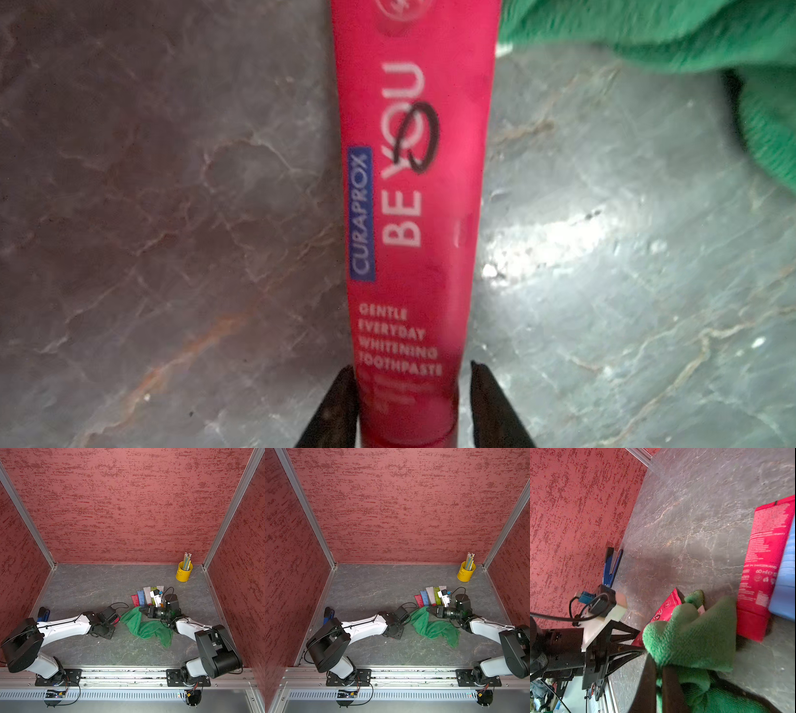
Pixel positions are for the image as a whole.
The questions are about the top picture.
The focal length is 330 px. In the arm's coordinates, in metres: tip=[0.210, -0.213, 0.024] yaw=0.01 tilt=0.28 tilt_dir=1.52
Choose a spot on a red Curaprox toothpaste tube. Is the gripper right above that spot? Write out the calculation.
Red Curaprox toothpaste tube: pixel (405, 219)
Going straight down, the gripper lands at: (415, 381)
Gap right in the image ≈ -0.003 m
Gap up in the image ≈ 0.047 m
Image right, in the arm's axes = (cos(yaw), sin(yaw)) = (cos(0.01), sin(0.01)) = (1.000, 0.010)
Image up, in the arm's axes = (-sin(yaw), cos(yaw)) = (-0.010, 1.000)
Move = gap right * image right + gap up * image up = -0.003 * (1.000, 0.010) + 0.047 * (-0.010, 1.000) = (-0.003, 0.047) m
Goal = tip + move = (0.210, -0.213) + (-0.003, 0.047) = (0.207, -0.166) m
Distance to move = sqrt((-0.003)^2 + 0.047^2) = 0.047 m
Lined up (within 0.02 m)? 0.047 >= 0.02, so no
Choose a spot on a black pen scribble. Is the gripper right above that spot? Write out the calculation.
Black pen scribble: pixel (418, 138)
Going straight down, the gripper lands at: (415, 381)
Gap right in the image ≈ 0.001 m
Gap up in the image ≈ 0.065 m
Image right, in the arm's axes = (cos(yaw), sin(yaw)) = (cos(0.01), sin(0.01)) = (1.000, 0.010)
Image up, in the arm's axes = (-sin(yaw), cos(yaw)) = (-0.010, 1.000)
Move = gap right * image right + gap up * image up = 0.001 * (1.000, 0.010) + 0.065 * (-0.010, 1.000) = (0.000, 0.065) m
Goal = tip + move = (0.210, -0.213) + (0.000, 0.065) = (0.210, -0.148) m
Distance to move = sqrt(0.000^2 + 0.065^2) = 0.065 m
Lined up (within 0.02 m)? 0.065 >= 0.02, so no
